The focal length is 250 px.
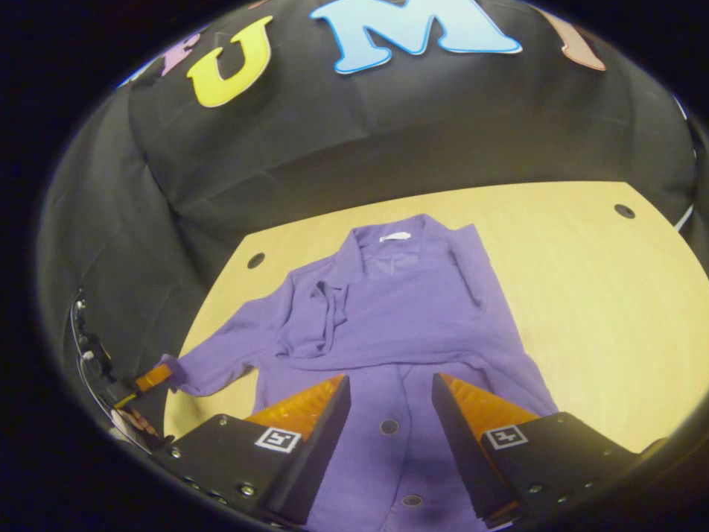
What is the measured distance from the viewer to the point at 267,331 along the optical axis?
0.37 m

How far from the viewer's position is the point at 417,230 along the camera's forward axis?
0.41m

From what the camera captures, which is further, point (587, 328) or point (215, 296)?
point (215, 296)

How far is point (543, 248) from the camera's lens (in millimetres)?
287

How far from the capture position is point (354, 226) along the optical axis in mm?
528

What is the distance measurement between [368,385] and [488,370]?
132 millimetres

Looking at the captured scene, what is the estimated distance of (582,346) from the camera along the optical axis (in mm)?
162

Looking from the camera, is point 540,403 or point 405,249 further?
point 405,249

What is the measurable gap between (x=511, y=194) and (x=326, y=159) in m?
0.42

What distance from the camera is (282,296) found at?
1.374 ft

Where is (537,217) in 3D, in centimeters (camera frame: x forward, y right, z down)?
(34.0, 33.2, -10.8)

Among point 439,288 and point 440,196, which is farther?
point 440,196

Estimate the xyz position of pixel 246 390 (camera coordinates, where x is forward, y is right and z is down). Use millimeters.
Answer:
(305, -182, 218)

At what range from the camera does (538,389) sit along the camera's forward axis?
5.70 inches

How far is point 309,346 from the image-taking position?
0.31m

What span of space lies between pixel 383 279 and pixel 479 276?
143mm

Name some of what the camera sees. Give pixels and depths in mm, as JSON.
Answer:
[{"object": "button placket", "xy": [389, 427], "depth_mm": 192}]

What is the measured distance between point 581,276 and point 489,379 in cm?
22.1
